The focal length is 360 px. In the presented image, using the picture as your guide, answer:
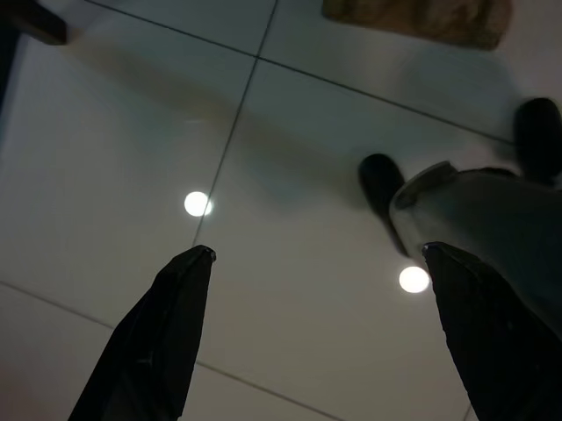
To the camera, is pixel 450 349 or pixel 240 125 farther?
pixel 240 125

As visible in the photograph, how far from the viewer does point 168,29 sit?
2.078ft

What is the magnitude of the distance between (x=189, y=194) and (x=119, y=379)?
60.8 cm

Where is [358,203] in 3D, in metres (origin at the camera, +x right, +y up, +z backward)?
(0.124, 0.008, -0.624)

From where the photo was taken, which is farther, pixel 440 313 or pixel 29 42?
pixel 29 42

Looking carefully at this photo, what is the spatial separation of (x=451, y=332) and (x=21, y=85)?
861mm

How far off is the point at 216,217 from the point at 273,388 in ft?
1.104

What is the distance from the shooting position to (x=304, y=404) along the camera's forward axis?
2.184 feet

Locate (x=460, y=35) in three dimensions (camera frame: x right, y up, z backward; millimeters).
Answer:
(276, 276, -571)

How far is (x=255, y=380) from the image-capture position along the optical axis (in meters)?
0.666

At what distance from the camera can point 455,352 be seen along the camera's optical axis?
92mm

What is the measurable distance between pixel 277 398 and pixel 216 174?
43.2 cm

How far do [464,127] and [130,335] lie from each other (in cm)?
65.2

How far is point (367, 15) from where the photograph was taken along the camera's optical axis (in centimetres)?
57.6

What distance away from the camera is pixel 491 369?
0.076 meters

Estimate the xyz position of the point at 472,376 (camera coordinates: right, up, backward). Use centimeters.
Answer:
(4.3, -3.9, -8.3)

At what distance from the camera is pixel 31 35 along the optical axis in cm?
62.1

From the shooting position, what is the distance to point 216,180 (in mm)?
639

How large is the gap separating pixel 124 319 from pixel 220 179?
0.572 m

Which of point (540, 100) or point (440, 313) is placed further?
point (540, 100)

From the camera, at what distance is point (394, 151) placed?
613 millimetres
